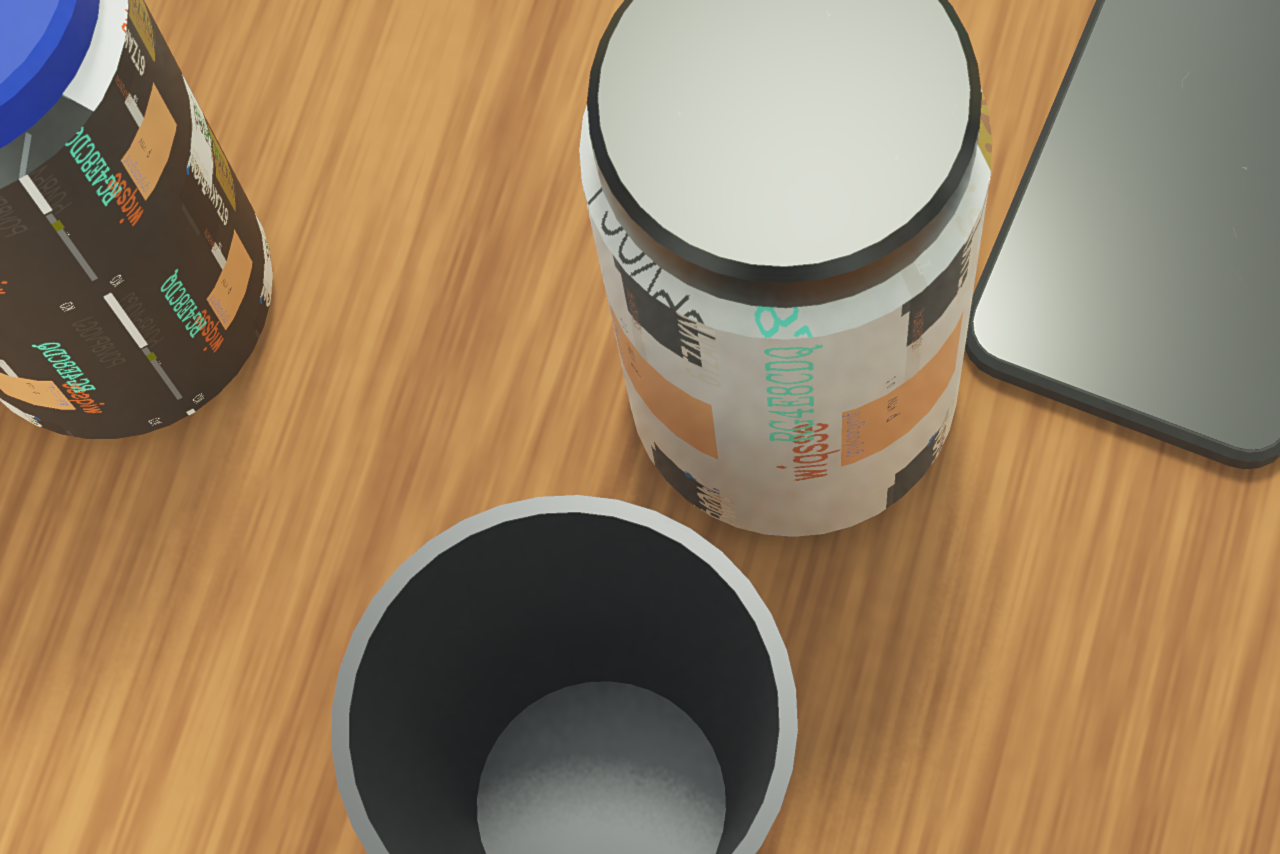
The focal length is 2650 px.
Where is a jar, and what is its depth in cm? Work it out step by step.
Pixel: (788, 244)
Endpoints: (601, 268), (976, 268)
Apparent span = 976 - 601 = 375 px
Physical span ~ 6.3 cm
Depth = focal length * physical span / apparent span = 2650 * 6.3 / 375 = 44.5 cm
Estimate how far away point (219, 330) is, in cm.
53.2
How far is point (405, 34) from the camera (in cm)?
58.1
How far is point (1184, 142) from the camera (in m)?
0.552
